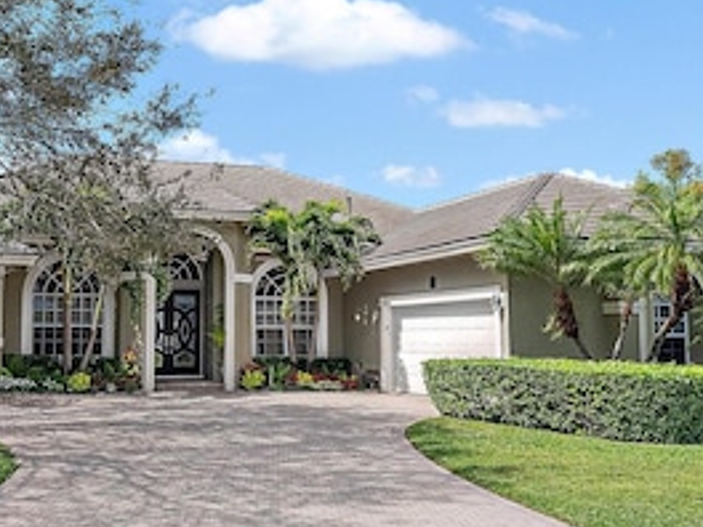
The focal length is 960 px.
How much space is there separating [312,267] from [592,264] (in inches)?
276

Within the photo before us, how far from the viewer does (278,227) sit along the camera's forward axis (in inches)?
833

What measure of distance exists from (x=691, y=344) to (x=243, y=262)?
9427 mm

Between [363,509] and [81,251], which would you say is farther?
[81,251]

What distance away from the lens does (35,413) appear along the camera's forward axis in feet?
50.4

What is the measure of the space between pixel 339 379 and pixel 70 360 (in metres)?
6.12

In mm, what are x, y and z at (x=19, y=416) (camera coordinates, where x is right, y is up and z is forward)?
(-5362, -2479, 14882)

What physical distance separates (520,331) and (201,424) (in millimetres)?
6675

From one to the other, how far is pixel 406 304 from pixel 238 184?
28.1 ft

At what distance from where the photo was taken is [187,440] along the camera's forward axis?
1285cm

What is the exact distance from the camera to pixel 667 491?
397 inches

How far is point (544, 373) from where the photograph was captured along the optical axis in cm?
1493

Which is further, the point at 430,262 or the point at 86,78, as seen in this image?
the point at 430,262

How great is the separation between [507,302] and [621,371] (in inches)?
165

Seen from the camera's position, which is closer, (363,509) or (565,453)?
(363,509)

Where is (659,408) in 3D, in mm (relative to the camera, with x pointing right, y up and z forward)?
(4107, -1976, 13670)

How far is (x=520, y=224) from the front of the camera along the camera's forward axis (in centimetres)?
1698

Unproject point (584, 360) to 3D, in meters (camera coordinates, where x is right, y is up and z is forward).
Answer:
(3.77, -1.61, 16.46)

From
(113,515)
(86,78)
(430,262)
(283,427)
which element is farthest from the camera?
(430,262)

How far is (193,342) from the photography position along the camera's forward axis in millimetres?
23372

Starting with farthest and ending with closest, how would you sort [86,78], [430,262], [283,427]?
[430,262] → [283,427] → [86,78]

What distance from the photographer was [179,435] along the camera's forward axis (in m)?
13.4

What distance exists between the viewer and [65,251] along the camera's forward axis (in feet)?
47.9
